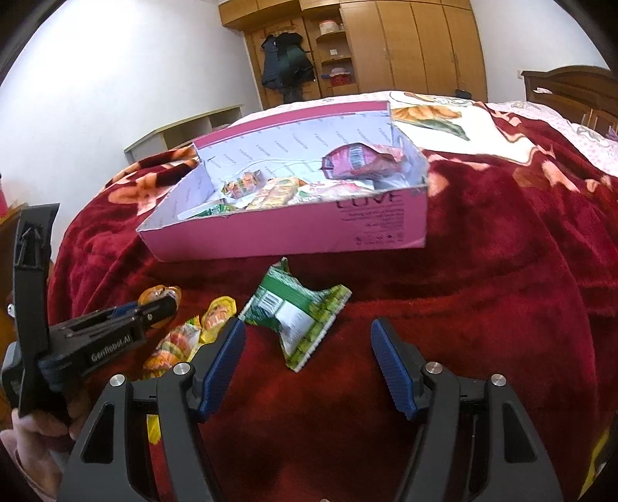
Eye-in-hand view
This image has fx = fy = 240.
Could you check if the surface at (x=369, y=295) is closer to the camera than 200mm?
yep
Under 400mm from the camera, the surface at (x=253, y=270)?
yep
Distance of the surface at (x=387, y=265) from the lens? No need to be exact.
164mm
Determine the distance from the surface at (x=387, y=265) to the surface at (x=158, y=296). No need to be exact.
189mm
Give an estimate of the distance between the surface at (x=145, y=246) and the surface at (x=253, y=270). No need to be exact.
174mm
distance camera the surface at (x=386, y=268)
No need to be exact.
163mm
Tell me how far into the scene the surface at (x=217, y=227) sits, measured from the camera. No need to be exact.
178mm
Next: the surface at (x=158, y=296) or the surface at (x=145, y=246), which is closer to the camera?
the surface at (x=158, y=296)
